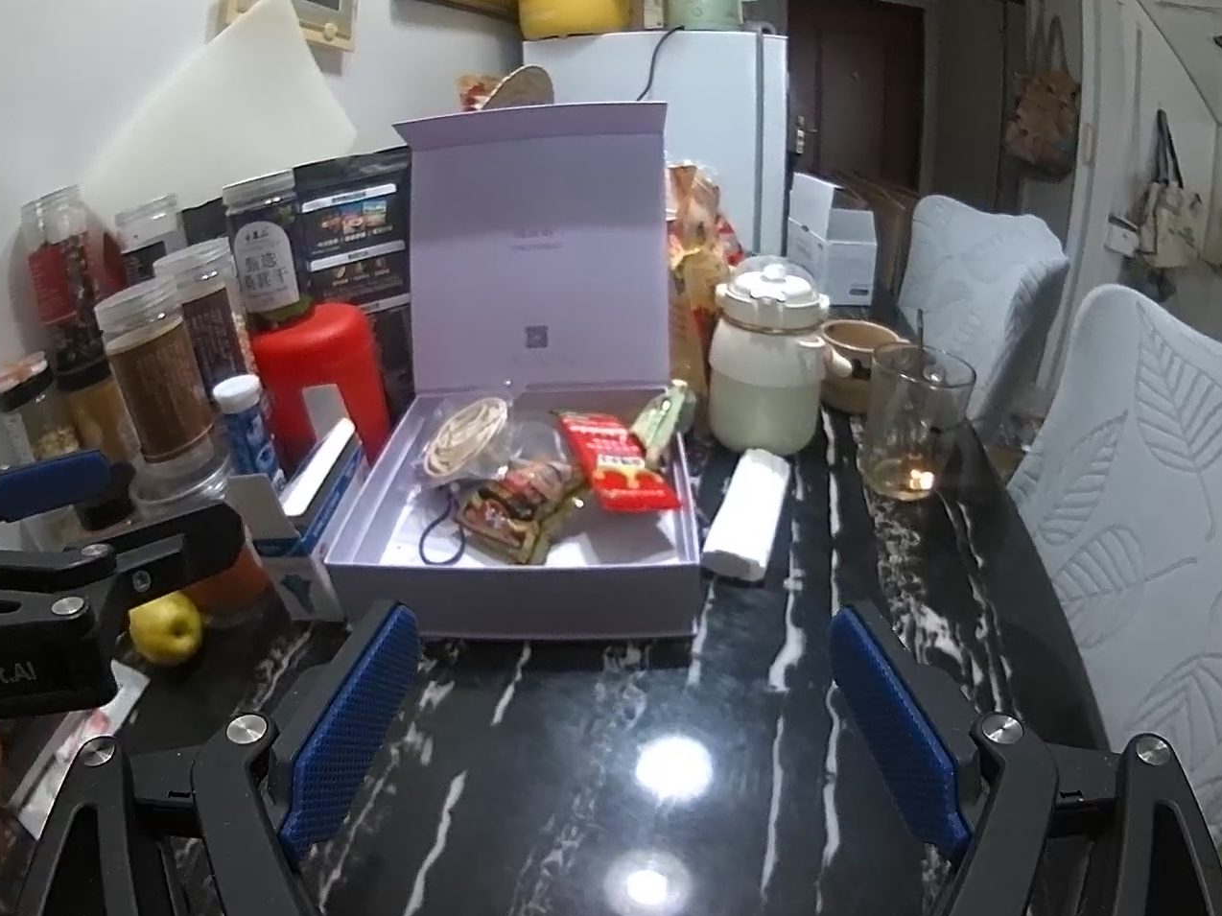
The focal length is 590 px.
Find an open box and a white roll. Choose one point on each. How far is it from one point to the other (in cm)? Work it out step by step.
Open box: pixel (513, 592), depth: about 31.9 cm
White roll: pixel (743, 515), depth: about 40.7 cm
Offset in the image plane: about 14.9 cm
Depth offset = 40.7 - 31.9 = 8.8 cm
Distance = sqrt(offset in the image plane^2 + depth offset^2) = sqrt(14.9^2 + 8.8^2) = 17.3 cm
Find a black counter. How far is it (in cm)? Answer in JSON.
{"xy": [542, 793], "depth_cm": 25.1}
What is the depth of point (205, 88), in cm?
39.3
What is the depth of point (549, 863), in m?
0.218
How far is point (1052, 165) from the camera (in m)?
1.535
